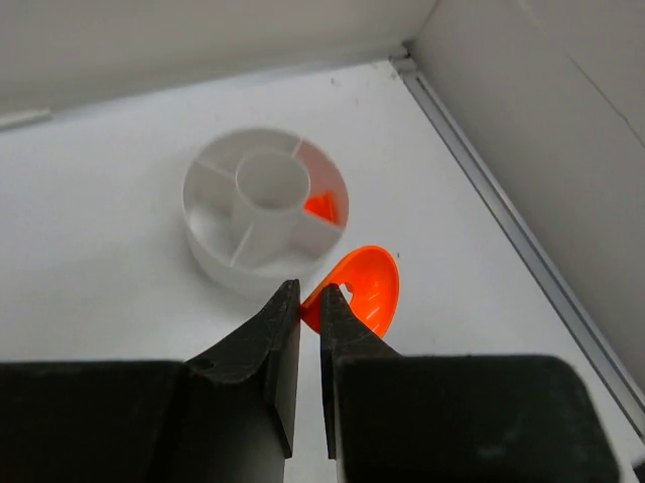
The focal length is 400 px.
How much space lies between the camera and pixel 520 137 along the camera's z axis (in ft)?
1.795

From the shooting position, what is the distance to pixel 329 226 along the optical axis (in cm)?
34.6

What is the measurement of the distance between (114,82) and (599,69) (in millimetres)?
556

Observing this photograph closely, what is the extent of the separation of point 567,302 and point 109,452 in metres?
0.597

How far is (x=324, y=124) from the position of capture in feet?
1.687

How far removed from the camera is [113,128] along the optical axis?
17.12 inches

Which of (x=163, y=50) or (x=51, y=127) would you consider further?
(x=163, y=50)

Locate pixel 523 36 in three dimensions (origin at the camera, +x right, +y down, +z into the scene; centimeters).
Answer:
(25.5, -27.1, 50.1)

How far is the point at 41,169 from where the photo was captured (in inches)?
15.66

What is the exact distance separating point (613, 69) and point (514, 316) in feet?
0.973

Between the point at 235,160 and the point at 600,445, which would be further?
the point at 235,160

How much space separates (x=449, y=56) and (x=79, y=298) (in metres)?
0.593

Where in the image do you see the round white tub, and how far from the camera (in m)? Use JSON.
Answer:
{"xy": [224, 233], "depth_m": 0.379}

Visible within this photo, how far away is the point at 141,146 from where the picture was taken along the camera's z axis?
0.436 meters

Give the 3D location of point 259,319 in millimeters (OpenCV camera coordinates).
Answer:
(-17, 19, 104)

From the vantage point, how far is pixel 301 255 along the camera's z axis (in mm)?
384

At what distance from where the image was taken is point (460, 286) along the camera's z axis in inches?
18.59

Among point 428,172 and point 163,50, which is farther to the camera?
point 428,172
